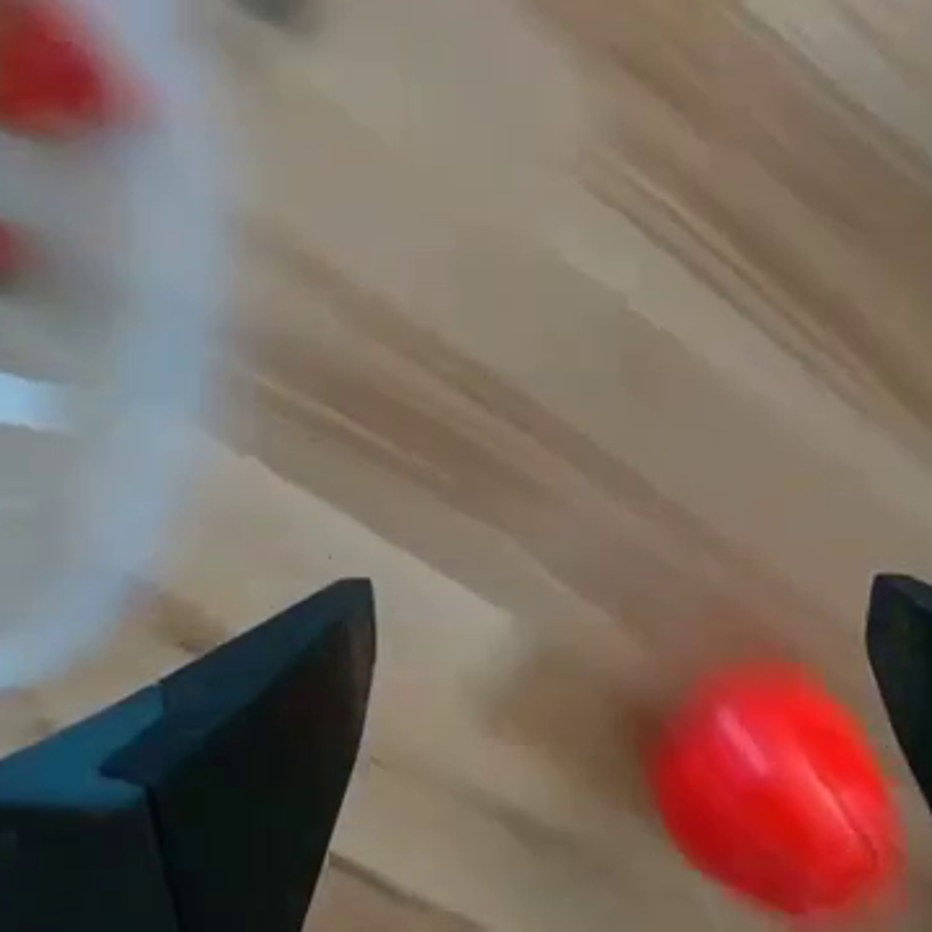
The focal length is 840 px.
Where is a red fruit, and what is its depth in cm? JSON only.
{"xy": [775, 790], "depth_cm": 21.0}
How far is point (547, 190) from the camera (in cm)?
21.2
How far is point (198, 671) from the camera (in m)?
0.078
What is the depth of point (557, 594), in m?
0.234
